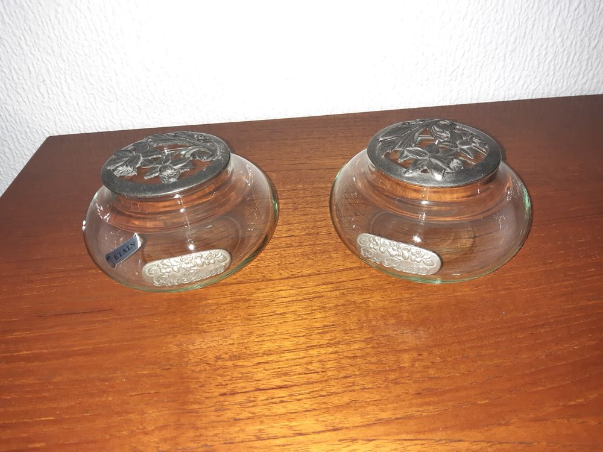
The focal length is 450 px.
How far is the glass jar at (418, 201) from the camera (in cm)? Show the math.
Edges: (329, 202), (531, 202)
True size ≈ 11.3 cm
Apparent size = 531 - 329 = 202 px
Distance from the camera = focal length * true size / apparent size = 450 * 11.3 / 202 = 25.2 cm
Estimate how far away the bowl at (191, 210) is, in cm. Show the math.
Edges: (86, 212), (278, 210)
True size ≈ 11.1 cm
Apparent size = sqrt((278 - 86)^2 + (212 - 210)^2) = 192 px
Distance from the camera = focal length * true size / apparent size = 450 * 11.1 / 192 = 26.0 cm
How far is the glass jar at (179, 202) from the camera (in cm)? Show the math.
Edges: (86, 212), (278, 210)
True size ≈ 11.1 cm
Apparent size = sqrt((278 - 86)^2 + (212 - 210)^2) = 192 px
Distance from the camera = focal length * true size / apparent size = 450 * 11.1 / 192 = 26.0 cm
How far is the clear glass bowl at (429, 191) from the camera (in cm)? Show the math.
Edges: (329, 202), (531, 202)
True size ≈ 11.3 cm
Apparent size = 531 - 329 = 202 px
Distance from the camera = focal length * true size / apparent size = 450 * 11.3 / 202 = 25.2 cm
